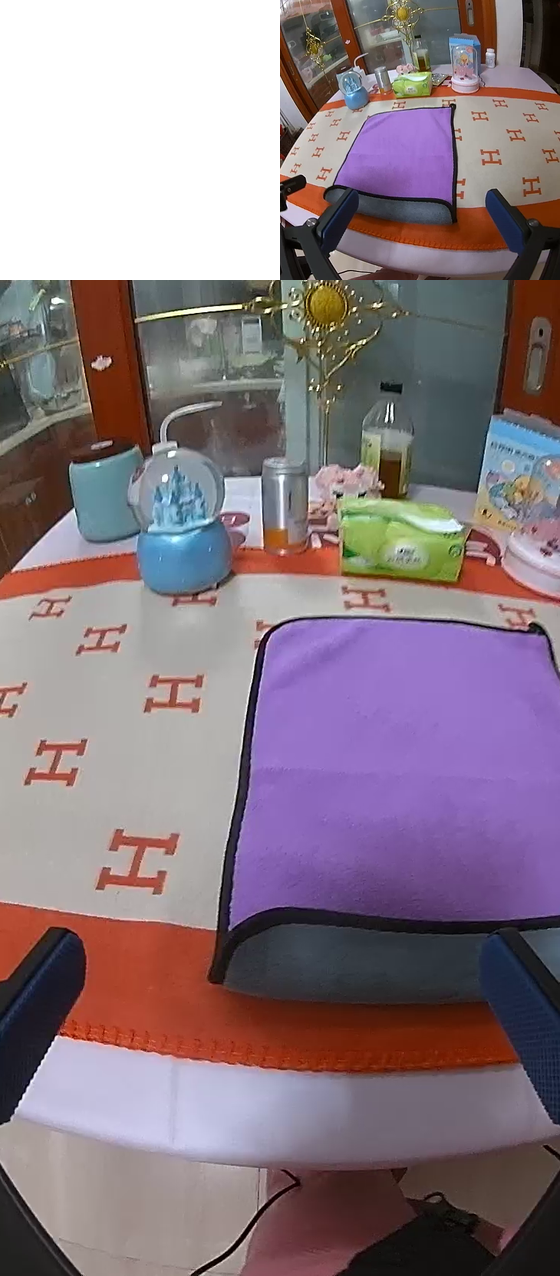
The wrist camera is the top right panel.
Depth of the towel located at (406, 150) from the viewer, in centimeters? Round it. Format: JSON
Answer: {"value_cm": 37}
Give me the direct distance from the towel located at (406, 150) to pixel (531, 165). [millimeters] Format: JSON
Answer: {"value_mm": 307}
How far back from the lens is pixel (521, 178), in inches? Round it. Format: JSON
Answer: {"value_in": 10}
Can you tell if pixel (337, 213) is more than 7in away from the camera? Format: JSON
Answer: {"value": false}
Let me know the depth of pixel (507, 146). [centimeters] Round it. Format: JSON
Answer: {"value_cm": 33}
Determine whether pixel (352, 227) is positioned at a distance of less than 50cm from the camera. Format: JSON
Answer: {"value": true}
